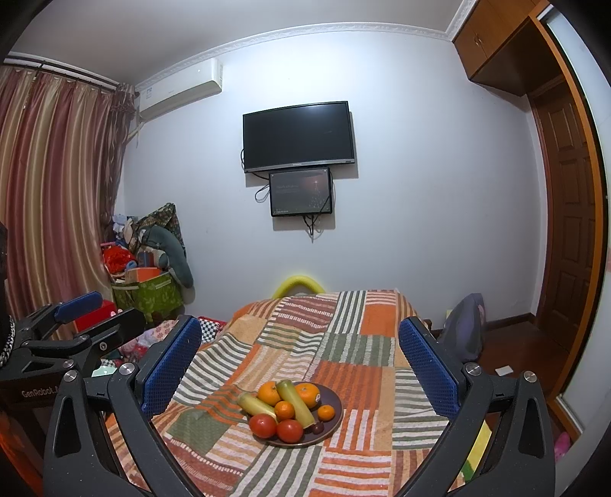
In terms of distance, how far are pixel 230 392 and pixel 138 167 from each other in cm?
213.9

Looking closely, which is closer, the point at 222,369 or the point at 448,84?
the point at 222,369

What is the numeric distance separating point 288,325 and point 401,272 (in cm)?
104.2

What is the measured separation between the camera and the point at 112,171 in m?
1.541

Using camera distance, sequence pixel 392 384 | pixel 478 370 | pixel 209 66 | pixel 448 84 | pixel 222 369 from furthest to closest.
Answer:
pixel 209 66 > pixel 448 84 > pixel 222 369 > pixel 392 384 > pixel 478 370

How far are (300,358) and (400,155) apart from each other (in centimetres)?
136.6

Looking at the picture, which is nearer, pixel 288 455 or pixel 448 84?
pixel 288 455

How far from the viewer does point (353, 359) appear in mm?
585

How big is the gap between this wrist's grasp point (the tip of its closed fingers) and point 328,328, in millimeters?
646

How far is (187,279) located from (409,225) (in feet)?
5.402

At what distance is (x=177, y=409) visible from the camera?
385 millimetres

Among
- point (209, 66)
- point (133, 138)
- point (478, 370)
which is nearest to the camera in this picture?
point (478, 370)

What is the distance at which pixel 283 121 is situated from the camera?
4.534ft

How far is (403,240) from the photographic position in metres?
1.448

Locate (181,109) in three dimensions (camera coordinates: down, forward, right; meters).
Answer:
(-1.226, 1.554, -0.999)

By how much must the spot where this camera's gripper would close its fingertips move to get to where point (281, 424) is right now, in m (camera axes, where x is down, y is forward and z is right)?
(0.261, 0.202, -0.032)

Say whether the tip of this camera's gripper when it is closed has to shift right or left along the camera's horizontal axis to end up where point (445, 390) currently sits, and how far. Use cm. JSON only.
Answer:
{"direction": "right", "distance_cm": 5.6}

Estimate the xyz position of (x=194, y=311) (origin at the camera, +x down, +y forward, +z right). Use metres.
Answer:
(0.495, 1.828, -0.886)

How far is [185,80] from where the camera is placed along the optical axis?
1.361 meters

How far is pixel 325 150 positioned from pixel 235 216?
76.5cm

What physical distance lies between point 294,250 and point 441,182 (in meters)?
1.121

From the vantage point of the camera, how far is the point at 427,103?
1237 millimetres

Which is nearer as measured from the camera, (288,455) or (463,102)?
(288,455)

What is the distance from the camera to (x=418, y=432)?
0.994 ft

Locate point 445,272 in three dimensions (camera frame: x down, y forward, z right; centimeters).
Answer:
(13.0, 142.3, 102.4)

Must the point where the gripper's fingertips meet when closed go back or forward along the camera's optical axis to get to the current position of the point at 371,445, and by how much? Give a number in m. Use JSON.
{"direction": "forward", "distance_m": 0.171}

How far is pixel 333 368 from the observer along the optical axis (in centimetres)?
56.1
